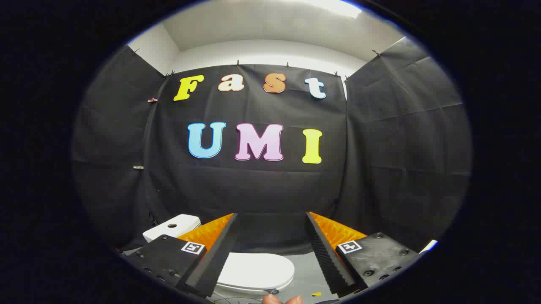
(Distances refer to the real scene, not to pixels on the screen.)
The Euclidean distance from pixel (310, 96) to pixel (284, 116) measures 0.340m.
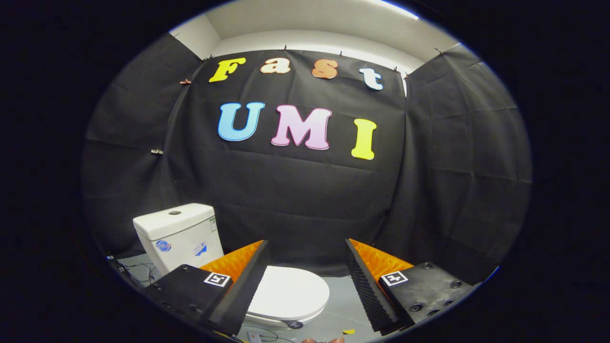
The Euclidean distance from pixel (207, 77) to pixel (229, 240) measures 1.526m.
